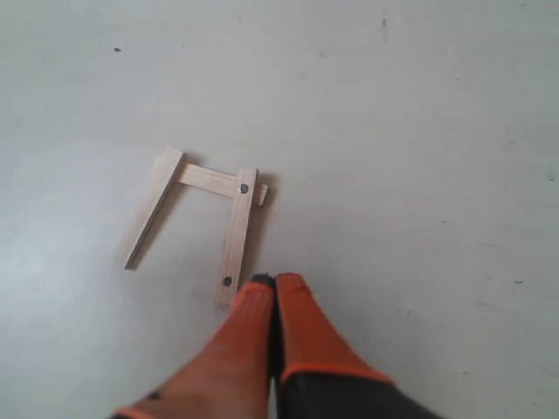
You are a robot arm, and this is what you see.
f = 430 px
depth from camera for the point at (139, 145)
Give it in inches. 16.1 in
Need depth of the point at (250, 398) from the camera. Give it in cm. 6.3 cm
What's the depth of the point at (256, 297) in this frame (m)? 0.100 m
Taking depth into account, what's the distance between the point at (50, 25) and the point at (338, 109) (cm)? 34.1 cm
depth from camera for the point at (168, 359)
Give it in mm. 345 mm
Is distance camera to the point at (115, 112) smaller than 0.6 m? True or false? true
